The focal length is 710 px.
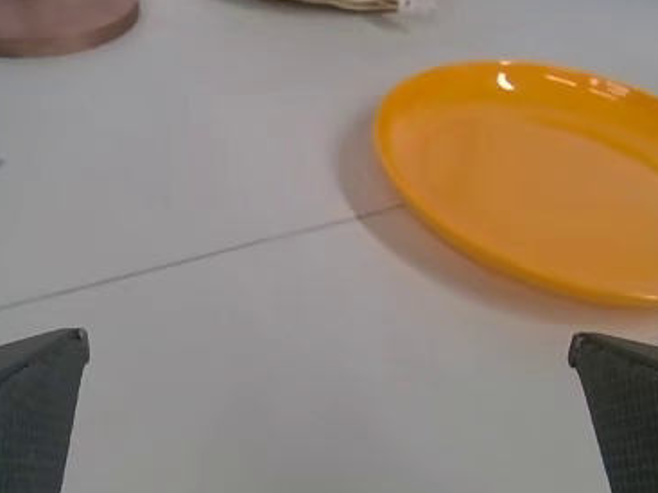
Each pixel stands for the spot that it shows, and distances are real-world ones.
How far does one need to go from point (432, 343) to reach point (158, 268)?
108 mm

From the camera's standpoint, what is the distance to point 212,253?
0.929 ft

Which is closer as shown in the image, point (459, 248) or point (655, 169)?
point (459, 248)

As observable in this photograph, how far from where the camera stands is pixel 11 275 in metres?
0.257

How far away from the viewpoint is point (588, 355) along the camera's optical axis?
101 millimetres

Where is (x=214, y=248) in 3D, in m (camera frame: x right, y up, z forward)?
(-0.047, -0.001, 0.286)

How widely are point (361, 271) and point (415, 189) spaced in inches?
1.89

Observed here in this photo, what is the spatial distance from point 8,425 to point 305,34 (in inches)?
16.28

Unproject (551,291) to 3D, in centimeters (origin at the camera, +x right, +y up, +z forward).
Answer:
(9.0, -1.9, 29.5)

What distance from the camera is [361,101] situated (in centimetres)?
40.0

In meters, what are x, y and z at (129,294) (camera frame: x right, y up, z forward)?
(-0.074, -0.018, 0.258)

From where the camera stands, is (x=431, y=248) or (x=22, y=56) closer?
(x=431, y=248)

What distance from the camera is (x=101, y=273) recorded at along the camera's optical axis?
0.870 ft

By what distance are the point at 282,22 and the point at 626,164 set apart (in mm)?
225

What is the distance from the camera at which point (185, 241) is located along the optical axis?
11.29 inches

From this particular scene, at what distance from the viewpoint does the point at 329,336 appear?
257mm

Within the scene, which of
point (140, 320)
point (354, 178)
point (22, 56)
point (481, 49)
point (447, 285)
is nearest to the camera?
point (140, 320)

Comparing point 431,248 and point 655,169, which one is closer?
point 431,248

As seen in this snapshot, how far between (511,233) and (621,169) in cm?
9.8

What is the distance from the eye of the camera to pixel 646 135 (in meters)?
0.404

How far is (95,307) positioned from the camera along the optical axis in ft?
0.821

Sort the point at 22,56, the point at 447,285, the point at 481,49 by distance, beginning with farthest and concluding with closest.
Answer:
the point at 481,49
the point at 22,56
the point at 447,285

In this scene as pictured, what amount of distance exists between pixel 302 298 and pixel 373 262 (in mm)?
39
